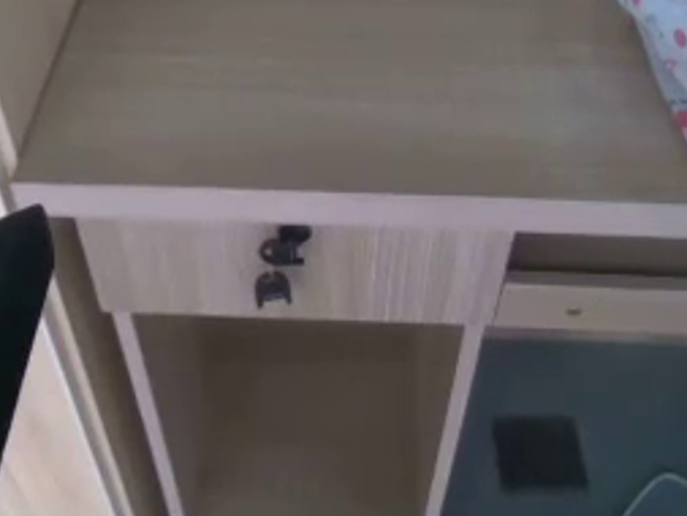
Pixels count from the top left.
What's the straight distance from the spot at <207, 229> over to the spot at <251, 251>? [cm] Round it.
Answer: 3
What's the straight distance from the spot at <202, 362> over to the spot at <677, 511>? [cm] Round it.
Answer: 58
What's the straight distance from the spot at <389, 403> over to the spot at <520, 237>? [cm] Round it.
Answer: 48
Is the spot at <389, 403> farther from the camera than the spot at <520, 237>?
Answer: Yes
